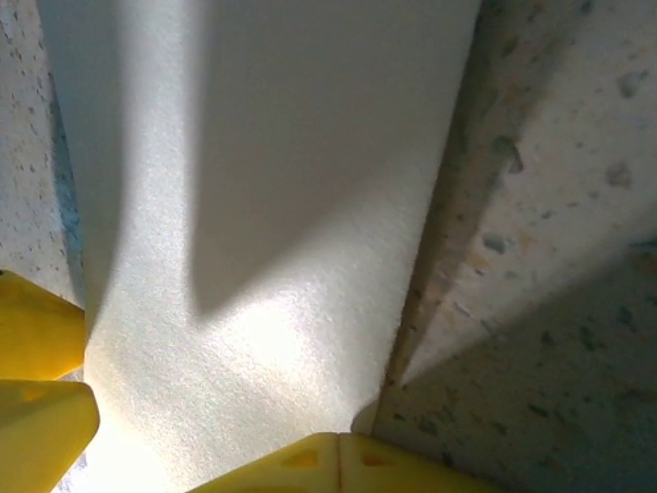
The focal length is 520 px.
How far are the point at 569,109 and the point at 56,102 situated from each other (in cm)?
12.6

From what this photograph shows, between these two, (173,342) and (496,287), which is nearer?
(496,287)

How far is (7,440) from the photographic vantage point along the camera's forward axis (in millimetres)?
107

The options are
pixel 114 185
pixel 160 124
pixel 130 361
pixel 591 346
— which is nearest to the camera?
pixel 591 346

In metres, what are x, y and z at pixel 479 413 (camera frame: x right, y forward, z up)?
(0.021, 0.069, -0.023)

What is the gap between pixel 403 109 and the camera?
0.065 meters

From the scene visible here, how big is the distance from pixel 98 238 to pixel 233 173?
0.066m

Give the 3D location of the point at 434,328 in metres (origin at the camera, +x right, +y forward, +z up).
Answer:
(0.015, 0.071, -0.011)

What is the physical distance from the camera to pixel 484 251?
0.063m

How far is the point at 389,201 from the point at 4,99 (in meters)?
0.144

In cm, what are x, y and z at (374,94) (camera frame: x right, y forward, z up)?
(0.6, 6.7, 1.9)

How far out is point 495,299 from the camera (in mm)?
63

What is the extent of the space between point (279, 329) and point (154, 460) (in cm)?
9.3

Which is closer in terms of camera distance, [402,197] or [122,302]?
[402,197]

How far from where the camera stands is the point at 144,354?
13.9cm

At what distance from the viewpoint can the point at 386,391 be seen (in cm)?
8.1

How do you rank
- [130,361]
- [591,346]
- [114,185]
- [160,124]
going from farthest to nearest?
[130,361] → [114,185] → [160,124] → [591,346]

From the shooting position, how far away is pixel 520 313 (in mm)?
61

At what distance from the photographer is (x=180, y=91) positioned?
95 mm

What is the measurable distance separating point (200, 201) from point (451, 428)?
6.1cm

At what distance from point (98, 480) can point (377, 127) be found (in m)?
0.205

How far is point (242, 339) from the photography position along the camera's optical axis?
10.4cm

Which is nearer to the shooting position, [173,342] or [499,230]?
[499,230]
